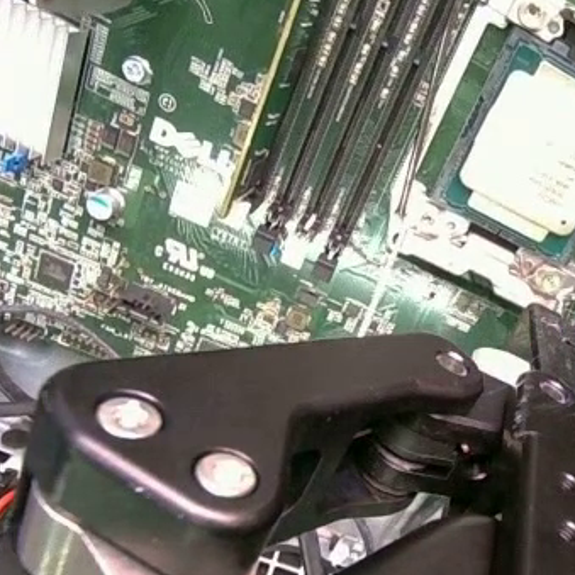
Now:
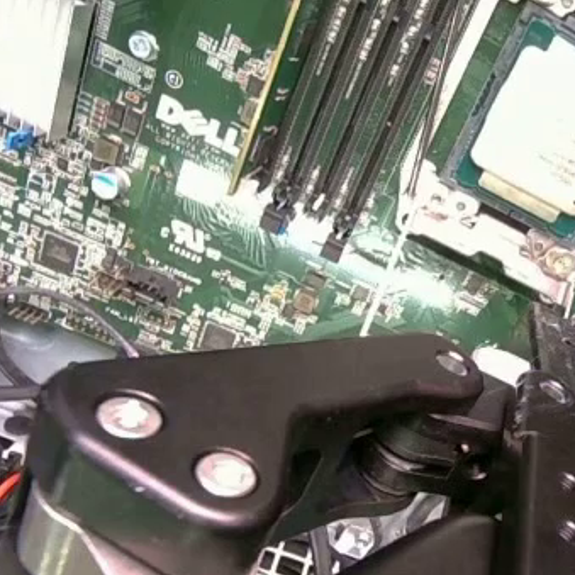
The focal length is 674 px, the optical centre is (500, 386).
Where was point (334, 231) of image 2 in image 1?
[326, 251]
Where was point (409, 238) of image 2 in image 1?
[399, 257]
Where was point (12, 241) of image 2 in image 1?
[9, 260]
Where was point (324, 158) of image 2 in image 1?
[316, 179]
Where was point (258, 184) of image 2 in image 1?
[250, 205]
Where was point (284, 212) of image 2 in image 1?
[275, 233]
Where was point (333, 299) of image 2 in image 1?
[325, 316]
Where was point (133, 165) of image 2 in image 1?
[127, 186]
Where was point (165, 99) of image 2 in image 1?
[158, 121]
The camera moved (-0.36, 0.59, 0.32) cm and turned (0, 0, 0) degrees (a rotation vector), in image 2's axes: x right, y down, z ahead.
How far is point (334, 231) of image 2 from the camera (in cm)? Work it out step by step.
Same point in image 1: (326, 251)
Lens distortion: small
Without the rotation = (326, 251) rotated by (0, 0, 0) degrees = (326, 251)
Parallax in y = 251 - 231 = 20 px
Pixels from centre = 251 - 386 = -135 px
Depth = (focal length * move down - pixels from centre * move ahead) / parallax = (674 * 0.59 - (-135) * 0.32) / 20 = (397.66 - (-43.2)) / 20 = 440.86 / 20 = 22.0 cm
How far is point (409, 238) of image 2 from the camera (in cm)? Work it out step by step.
Same point in image 1: (399, 257)
Lens distortion: small
Without the rotation = (399, 257) rotated by (0, 0, 0) degrees = (399, 257)
Parallax in y = 257 - 238 = 19 px
Pixels from centre = 257 - 386 = -129 px
Depth = (focal length * move down - pixels from centre * move ahead) / parallax = (674 * 0.59 - (-129) * 0.32) / 19 = (397.66 - (-41.28)) / 19 = 438.94 / 19 = 23.1 cm
